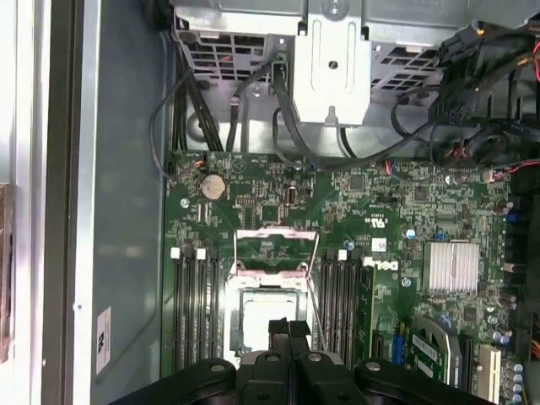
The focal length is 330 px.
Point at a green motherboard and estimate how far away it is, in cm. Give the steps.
Position in the image: (380, 221)
Opposite edges: (163, 263), (501, 266)
Apparent size = sqrt((501 - 163)^2 + (266 - 263)^2) = 338 px
Physical size: about 30.4 cm
Depth = focal length * physical size / apparent size = 330 * 30.4 / 338 = 29.7 cm
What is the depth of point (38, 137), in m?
0.297
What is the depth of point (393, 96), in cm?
31.0
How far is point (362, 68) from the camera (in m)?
0.208
